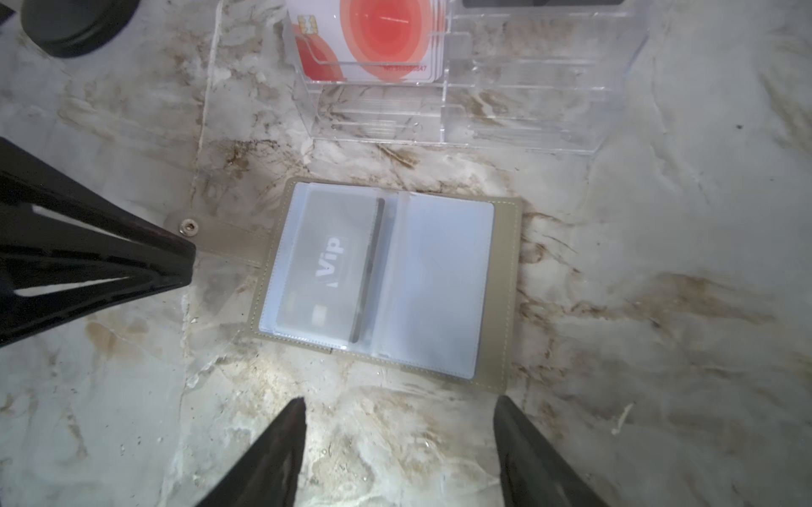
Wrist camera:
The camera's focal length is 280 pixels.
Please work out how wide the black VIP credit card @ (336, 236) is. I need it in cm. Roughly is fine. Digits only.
5
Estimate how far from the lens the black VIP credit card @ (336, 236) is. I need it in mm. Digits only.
186
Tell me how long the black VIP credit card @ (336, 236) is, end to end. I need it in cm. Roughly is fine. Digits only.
8
